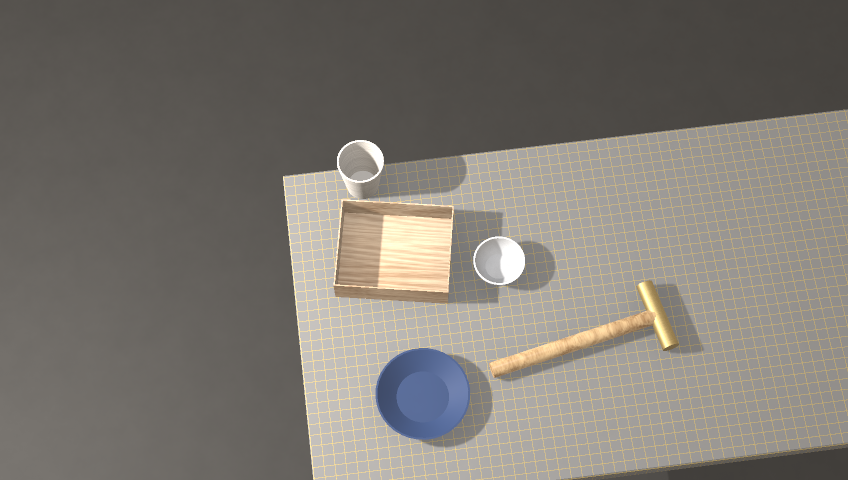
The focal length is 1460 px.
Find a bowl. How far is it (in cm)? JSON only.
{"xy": [499, 260], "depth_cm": 231.3}
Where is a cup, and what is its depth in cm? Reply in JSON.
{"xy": [361, 168], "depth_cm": 236.7}
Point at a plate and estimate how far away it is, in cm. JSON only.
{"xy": [422, 393], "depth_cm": 223.2}
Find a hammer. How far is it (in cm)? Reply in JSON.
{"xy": [597, 335], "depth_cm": 224.3}
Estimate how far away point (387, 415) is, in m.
2.204
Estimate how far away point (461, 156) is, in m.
2.386
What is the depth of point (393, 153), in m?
3.066
